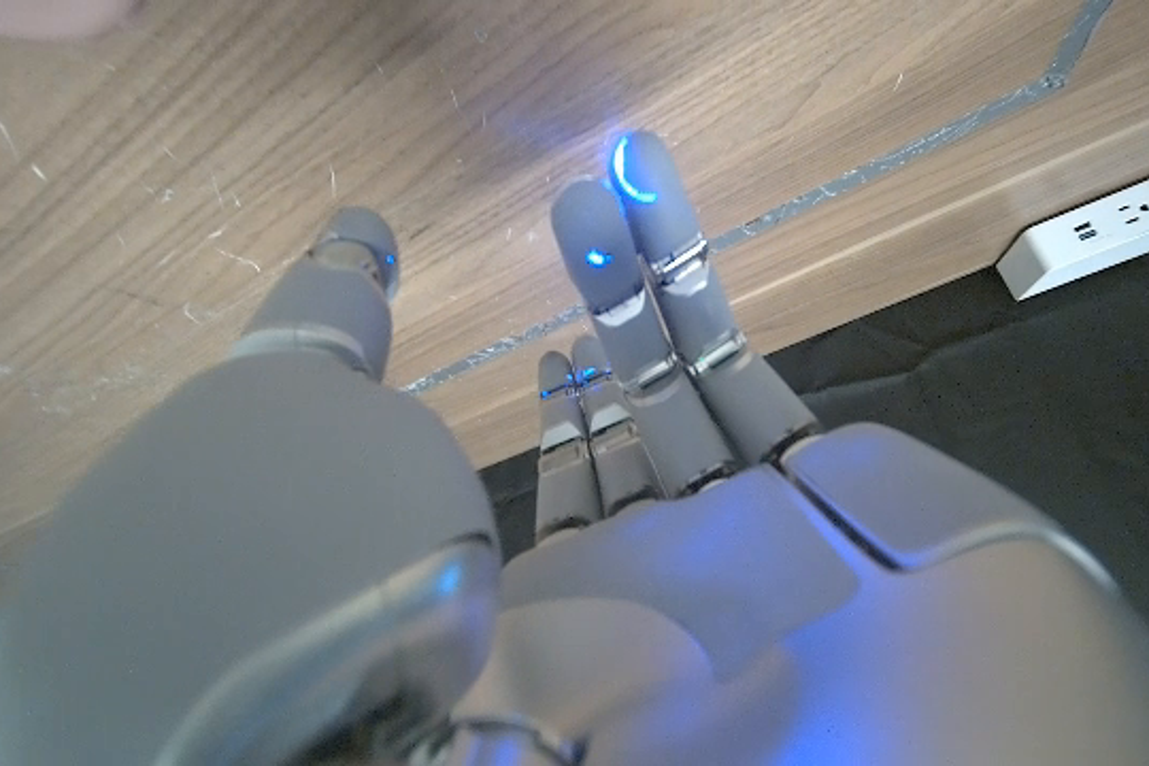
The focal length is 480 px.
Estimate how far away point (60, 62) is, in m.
0.150
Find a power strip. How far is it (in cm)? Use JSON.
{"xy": [1139, 220], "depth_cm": 40.9}
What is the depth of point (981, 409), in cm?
47.5
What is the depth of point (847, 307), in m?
0.490
